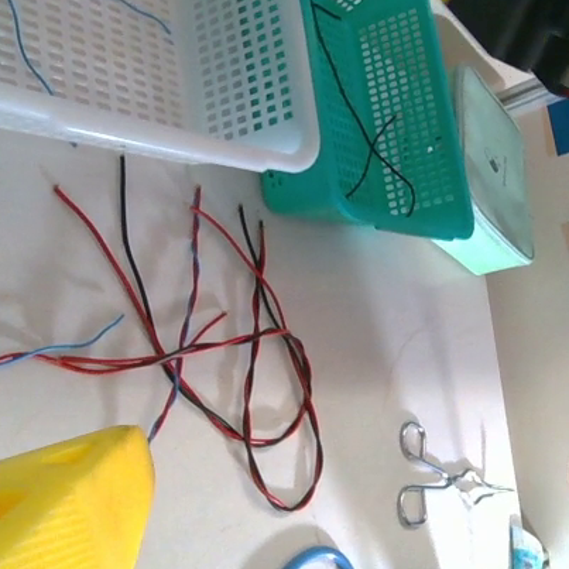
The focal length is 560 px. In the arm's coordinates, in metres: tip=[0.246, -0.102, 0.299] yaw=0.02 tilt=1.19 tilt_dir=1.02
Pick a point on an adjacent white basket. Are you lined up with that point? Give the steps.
Adjacent white basket: at (218, 91)
Where the gripper would land if lowered straight down: left of the image
Offset right in the image: about 0.125 m
Offset up in the image: about 0.295 m
Image right, in the arm's axes = (cos(yaw), sin(yaw)) = (cos(0.02), sin(0.02)) = (1.000, 0.020)
Image up, in the arm's axes = (-sin(yaw), cos(yaw)) = (-0.020, 1.000)
Move = offset right * image right + offset up * image up = 0.125 * (1.000, 0.020) + 0.295 * (-0.020, 1.000) = (0.119, 0.297) m
Target = tip + move = (0.246, -0.102) + (0.119, 0.297) = (0.365, 0.195) m
Length of the move = sqrt(0.119^2 + 0.297^2) = 0.320 m
Lined up (within 0.02 m)? 0.320 >= 0.02, so no
